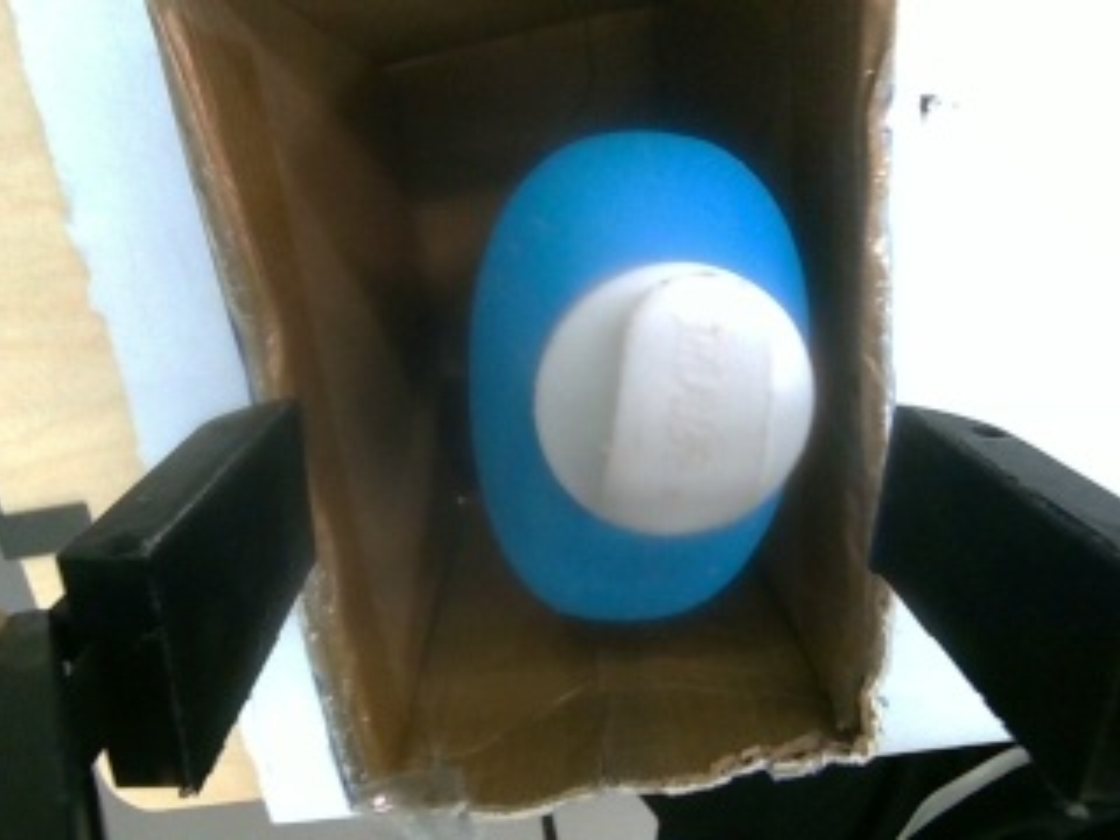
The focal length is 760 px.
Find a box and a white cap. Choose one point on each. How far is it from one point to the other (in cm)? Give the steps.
Box: at (750, 694), depth ≈ 15.0 cm
White cap: at (673, 369), depth ≈ 8.2 cm
Offset across the image ≈ 6.7 cm
Depth offset = 15.0 − 8.2 = 6.8 cm
Straight-line distance = √(offset across the image² + depth offset²) = √(6.7² + 6.8²) = 9.5 cm
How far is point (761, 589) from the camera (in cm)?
18.2
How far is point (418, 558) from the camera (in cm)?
20.0
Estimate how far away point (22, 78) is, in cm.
27.0
